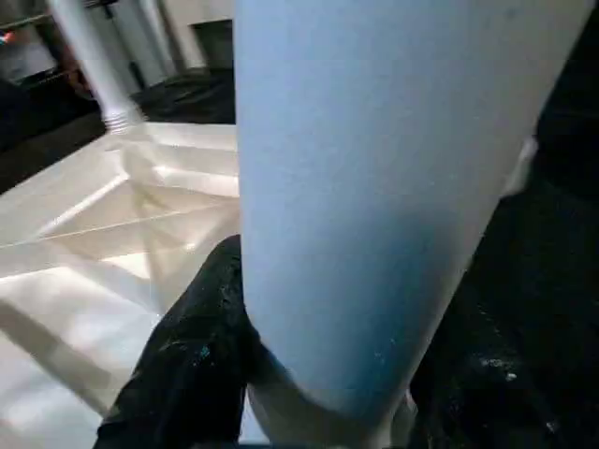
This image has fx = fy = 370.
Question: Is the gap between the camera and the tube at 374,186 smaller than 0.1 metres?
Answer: yes

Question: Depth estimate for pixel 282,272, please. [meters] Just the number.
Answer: 0.061

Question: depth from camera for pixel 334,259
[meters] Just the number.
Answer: 0.055

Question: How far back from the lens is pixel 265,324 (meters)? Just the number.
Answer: 0.070

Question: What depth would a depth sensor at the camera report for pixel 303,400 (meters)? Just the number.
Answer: 0.075

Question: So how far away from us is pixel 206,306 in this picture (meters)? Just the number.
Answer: 0.074

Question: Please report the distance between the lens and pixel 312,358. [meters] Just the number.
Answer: 0.068

